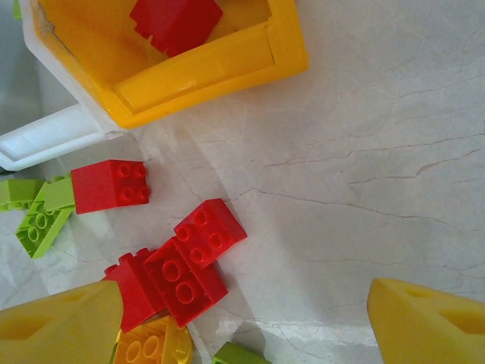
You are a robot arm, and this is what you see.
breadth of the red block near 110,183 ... 3.1 centimeters.
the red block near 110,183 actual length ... 4.9 centimeters.
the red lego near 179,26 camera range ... 17.2 centimeters.
